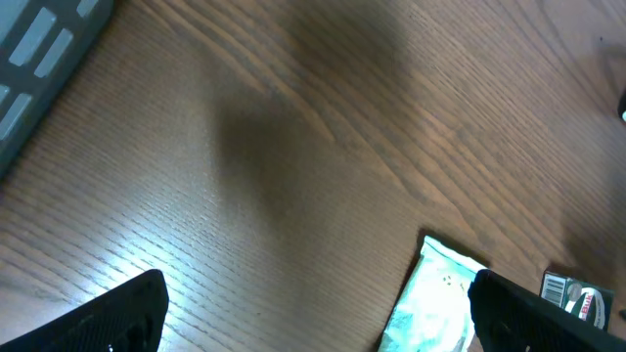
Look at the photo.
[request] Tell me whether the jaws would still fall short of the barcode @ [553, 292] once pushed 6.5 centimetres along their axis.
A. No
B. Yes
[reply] B. Yes
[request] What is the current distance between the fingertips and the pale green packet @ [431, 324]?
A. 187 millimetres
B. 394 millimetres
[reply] A. 187 millimetres
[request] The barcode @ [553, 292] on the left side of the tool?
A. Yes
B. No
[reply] B. No
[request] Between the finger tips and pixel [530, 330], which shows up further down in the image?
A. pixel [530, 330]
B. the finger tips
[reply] A. pixel [530, 330]
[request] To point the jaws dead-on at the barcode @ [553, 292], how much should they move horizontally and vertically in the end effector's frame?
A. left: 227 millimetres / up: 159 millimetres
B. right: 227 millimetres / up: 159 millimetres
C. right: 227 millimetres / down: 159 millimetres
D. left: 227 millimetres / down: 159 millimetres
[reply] C. right: 227 millimetres / down: 159 millimetres
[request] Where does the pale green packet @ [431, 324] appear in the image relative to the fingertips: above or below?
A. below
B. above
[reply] A. below
